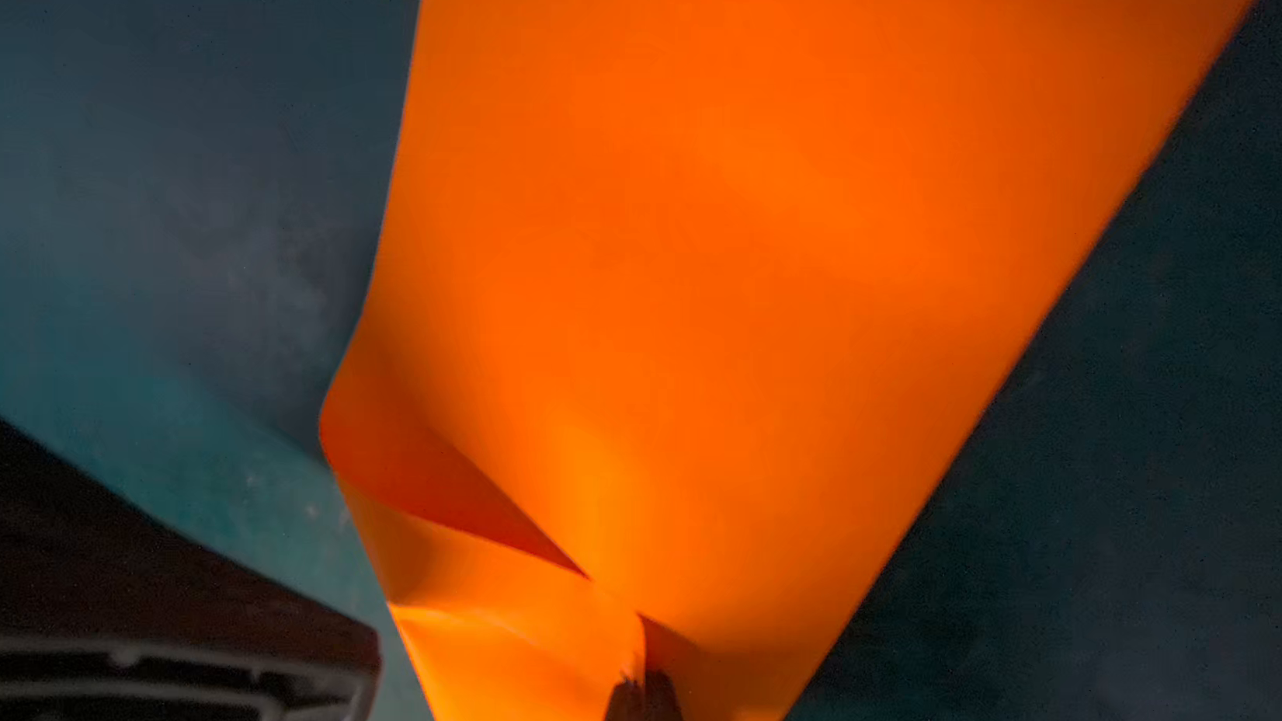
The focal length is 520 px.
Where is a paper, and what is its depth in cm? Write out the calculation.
Pixel: (727, 302)
Edges: (402, 127), (939, 480)
Span in the image = sqrt((939 - 402)^2 + (480 - 127)^2) = 643 px
Real span: about 9.8 cm
Depth = focal length * real span / span in the image = 520 * 9.8 / 643 = 7.9 cm
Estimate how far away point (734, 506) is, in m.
0.082
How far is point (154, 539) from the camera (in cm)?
7.3
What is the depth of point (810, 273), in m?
0.067
